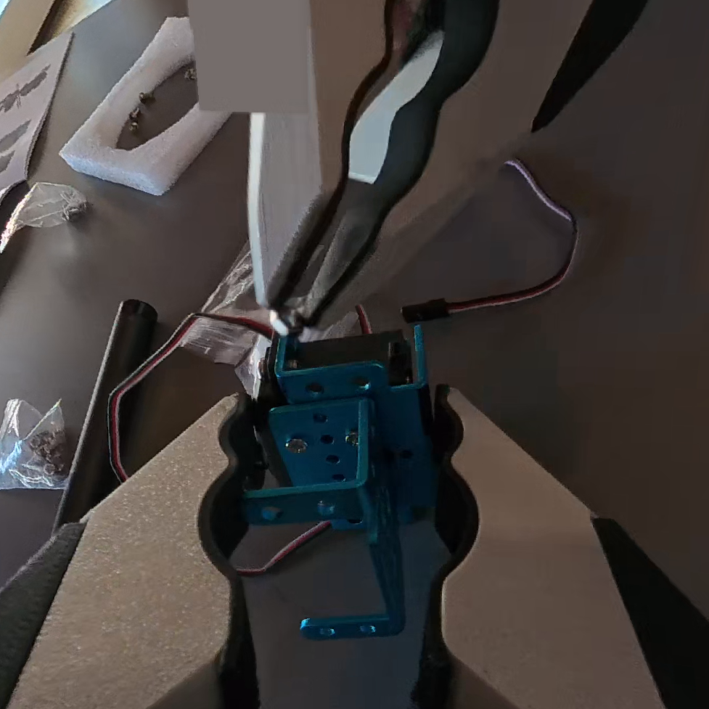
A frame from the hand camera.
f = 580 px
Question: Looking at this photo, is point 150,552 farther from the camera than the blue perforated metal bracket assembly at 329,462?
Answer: No

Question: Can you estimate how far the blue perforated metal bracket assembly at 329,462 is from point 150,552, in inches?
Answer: ~2.2 in

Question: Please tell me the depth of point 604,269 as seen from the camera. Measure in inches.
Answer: ~7.0 in

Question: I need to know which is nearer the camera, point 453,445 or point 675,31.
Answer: Point 453,445

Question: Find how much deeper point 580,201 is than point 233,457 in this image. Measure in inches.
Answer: ~3.6 in

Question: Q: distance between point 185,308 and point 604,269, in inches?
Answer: ~6.7 in

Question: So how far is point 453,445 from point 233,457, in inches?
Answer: ~1.7 in

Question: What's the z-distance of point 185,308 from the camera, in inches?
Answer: ~10.4 in

